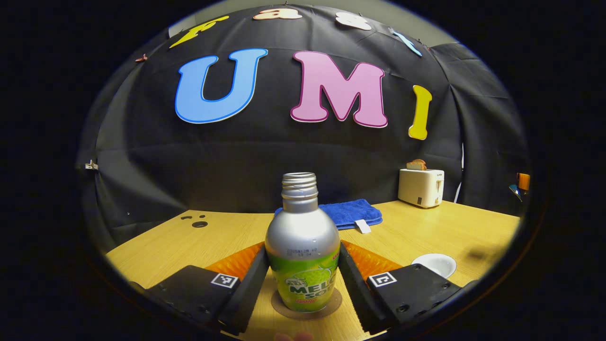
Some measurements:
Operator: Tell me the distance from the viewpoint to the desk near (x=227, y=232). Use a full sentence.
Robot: The distance between the camera and the desk near (x=227, y=232) comes out to 34.2 centimeters.
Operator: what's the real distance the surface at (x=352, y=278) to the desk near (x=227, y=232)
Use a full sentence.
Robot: Going straight from the surface at (x=352, y=278) to the desk near (x=227, y=232) covers 36.9 centimeters.
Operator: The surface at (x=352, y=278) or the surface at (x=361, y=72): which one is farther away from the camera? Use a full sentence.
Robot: Of the two, the surface at (x=352, y=278) and the surface at (x=361, y=72), the farther is the surface at (x=361, y=72).
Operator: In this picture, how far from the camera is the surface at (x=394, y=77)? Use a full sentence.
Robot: The distance between the camera and the surface at (x=394, y=77) comes out to 44.1 centimeters.
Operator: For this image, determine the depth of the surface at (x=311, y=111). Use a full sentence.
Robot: The estimated depth of the surface at (x=311, y=111) from the camera is 41.8 centimeters.
